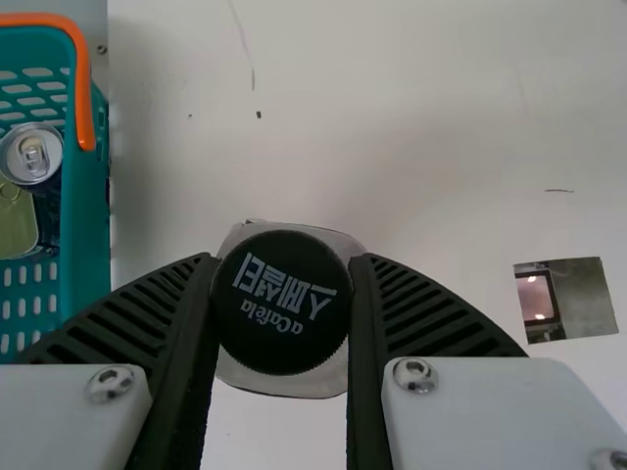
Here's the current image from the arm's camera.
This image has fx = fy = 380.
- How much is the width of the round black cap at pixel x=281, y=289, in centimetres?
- 3.7 cm, roughly.
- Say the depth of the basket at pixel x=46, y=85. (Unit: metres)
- Depth: 0.359 m.
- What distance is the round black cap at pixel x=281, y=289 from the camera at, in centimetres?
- Maybe 10.3 cm.
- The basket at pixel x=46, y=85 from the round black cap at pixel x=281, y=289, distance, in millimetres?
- Around 385 mm, point to point.
